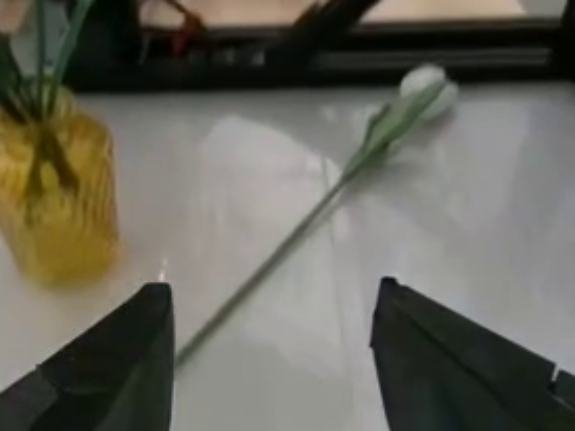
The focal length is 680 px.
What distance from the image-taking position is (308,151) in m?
0.46

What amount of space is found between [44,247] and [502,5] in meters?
0.45

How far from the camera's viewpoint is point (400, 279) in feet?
1.25

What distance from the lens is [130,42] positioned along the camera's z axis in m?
0.50

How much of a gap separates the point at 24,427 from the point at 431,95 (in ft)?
1.45

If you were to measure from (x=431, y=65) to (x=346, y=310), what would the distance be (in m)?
0.23

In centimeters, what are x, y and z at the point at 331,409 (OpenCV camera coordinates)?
(1.9, 9.0, 32.2)

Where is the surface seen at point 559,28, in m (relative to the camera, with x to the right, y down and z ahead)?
(0.204, -0.142, 0.532)

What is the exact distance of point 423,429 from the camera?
0.290 feet

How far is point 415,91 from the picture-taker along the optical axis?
47.3cm

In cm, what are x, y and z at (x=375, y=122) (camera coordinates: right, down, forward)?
(5.8, -6.3, 46.6)

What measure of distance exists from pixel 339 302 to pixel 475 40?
28.2cm

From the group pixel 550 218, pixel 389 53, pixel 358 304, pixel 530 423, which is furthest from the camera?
pixel 389 53

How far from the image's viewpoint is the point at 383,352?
0.333ft

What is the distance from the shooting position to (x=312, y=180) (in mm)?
439

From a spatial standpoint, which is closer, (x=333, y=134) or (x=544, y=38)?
(x=333, y=134)

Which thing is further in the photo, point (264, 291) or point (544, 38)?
point (544, 38)

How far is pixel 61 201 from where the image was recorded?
33.2 cm

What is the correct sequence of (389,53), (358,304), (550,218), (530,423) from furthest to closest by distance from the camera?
1. (389,53)
2. (550,218)
3. (358,304)
4. (530,423)

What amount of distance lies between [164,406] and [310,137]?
387mm

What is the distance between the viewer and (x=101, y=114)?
489 mm

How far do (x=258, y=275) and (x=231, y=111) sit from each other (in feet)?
0.52
